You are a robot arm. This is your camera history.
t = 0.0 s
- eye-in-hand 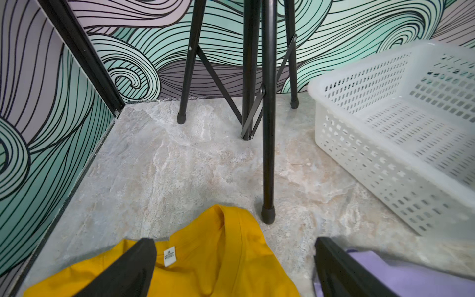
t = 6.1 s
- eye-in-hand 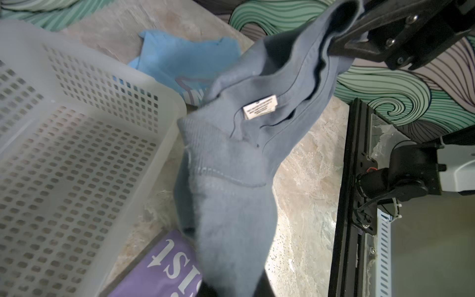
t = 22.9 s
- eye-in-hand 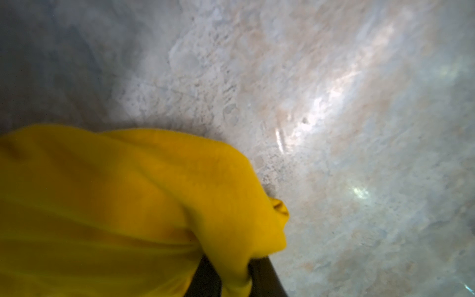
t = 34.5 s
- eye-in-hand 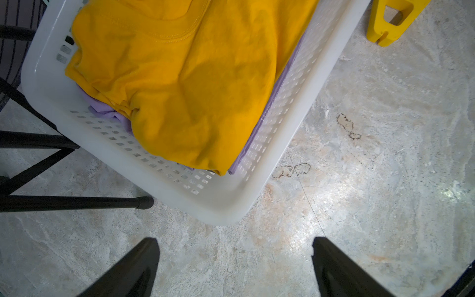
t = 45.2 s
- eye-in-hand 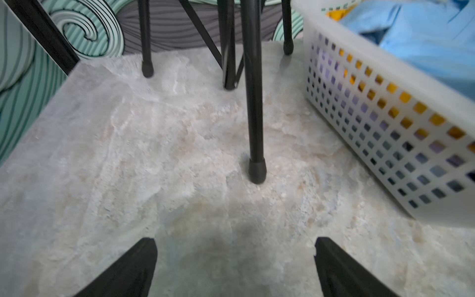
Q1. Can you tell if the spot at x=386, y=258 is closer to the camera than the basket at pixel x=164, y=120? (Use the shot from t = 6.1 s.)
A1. no

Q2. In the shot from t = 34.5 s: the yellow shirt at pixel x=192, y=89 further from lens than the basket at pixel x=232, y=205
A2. yes

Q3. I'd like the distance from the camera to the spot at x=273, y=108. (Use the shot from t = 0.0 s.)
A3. 16.3 cm

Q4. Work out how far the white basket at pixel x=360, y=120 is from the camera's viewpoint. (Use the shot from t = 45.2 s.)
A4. 15.6 cm

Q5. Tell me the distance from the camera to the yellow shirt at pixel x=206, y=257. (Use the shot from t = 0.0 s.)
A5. 18.6 cm

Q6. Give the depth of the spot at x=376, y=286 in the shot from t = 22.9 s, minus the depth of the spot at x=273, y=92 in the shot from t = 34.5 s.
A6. -7.3 cm

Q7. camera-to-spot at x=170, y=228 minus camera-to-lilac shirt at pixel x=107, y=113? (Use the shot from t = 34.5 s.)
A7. 7.3 cm

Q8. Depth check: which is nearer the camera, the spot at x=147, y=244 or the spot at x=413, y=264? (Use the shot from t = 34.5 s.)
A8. the spot at x=147, y=244

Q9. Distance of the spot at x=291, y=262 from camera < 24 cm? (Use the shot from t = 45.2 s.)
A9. yes

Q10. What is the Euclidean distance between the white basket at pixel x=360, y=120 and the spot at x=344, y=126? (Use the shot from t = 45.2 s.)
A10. 2.3 cm

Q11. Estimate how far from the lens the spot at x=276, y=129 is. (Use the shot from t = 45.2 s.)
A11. 21.0 cm

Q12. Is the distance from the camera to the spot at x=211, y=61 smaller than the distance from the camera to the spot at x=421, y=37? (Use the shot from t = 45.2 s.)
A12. no

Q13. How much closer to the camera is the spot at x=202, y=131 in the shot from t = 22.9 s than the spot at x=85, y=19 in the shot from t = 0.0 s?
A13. 25.1 cm

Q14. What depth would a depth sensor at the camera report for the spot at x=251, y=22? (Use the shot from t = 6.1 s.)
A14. 54.4 cm

